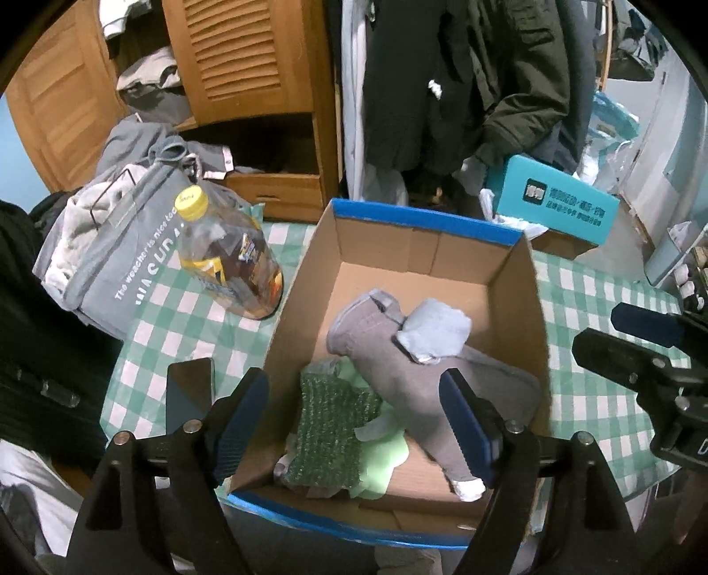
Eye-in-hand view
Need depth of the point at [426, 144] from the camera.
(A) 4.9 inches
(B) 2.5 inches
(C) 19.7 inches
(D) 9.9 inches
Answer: (C)
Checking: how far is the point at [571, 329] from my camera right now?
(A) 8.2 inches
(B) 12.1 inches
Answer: (B)
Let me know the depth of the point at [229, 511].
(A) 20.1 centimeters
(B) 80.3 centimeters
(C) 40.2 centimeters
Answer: (A)
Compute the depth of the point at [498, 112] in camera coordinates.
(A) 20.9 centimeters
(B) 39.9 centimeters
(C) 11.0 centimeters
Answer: (B)
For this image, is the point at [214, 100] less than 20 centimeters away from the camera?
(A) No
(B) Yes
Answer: (A)
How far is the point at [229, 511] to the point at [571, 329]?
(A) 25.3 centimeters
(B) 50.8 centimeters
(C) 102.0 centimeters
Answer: (B)
